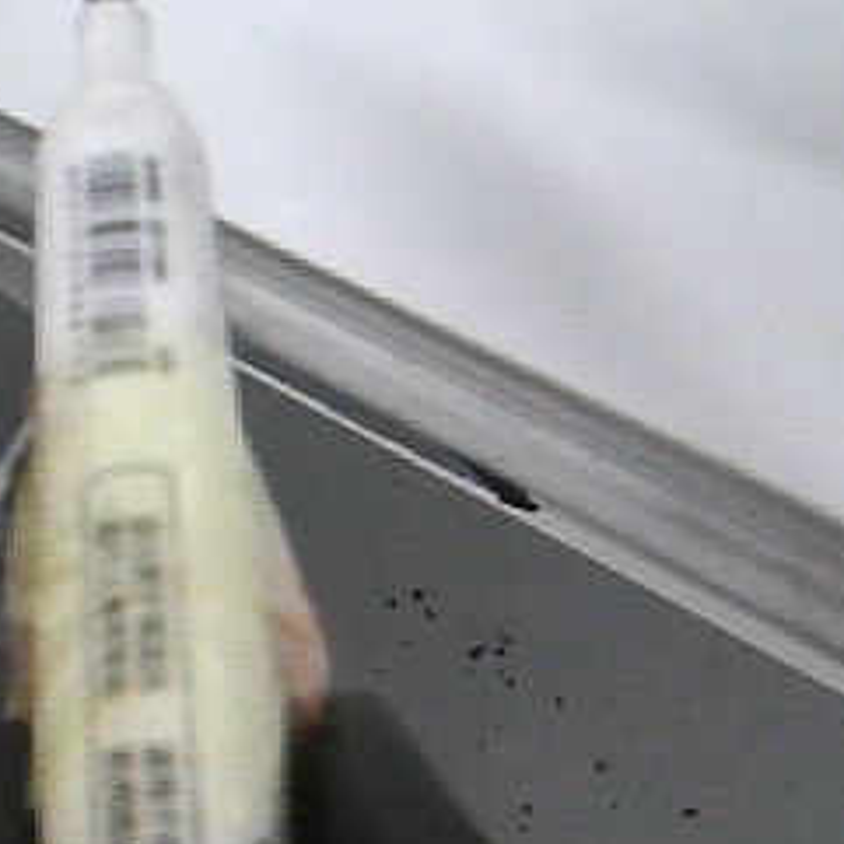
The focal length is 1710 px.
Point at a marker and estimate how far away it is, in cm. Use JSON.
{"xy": [173, 653], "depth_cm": 10.3}
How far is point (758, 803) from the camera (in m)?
0.979
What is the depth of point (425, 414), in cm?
25.9
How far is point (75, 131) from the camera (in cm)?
13.6
